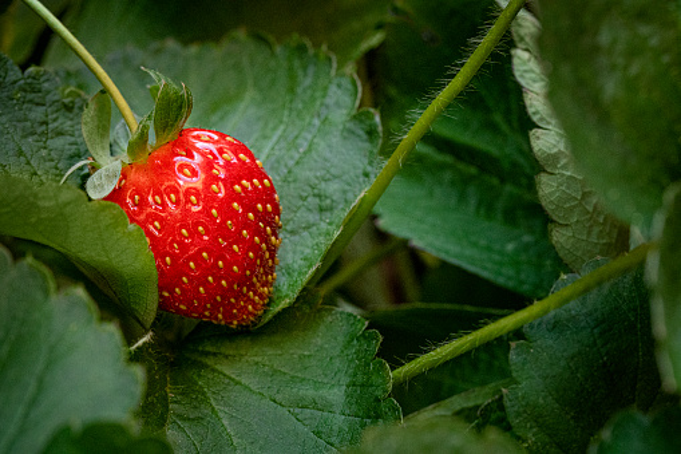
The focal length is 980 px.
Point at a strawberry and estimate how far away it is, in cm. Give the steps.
Position in the image: (191, 208)
Edge pixels: (103, 93), (258, 315)
Span in pixels = sqrt((258 - 103)^2 + (315 - 93)^2) = 271 px
Real span: about 4.1 cm
Depth = focal length * real span / span in pixels = 980 * 4.1 / 271 = 14.8 cm
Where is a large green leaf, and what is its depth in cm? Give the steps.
Position in the image: (276, 131)
Edge pixels: (171, 43), (348, 212)
Span in pixels = sqrt((348 - 171)^2 + (212 - 43)^2) = 245 px
Real span: about 4.3 cm
Depth = focal length * real span / span in pixels = 980 * 4.3 / 245 = 17.2 cm
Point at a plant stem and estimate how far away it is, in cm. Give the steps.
Position in the image: (521, 315)
Edge pixels: (392, 379), (652, 245)
Span in pixels = sqrt((652 - 392)^2 + (379 - 245)^2) = 292 px
Real span: about 4.3 cm
Depth = focal length * real span / span in pixels = 980 * 4.3 / 292 = 14.4 cm
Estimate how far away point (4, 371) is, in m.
0.12
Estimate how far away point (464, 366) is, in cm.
17.9
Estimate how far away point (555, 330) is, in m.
0.15
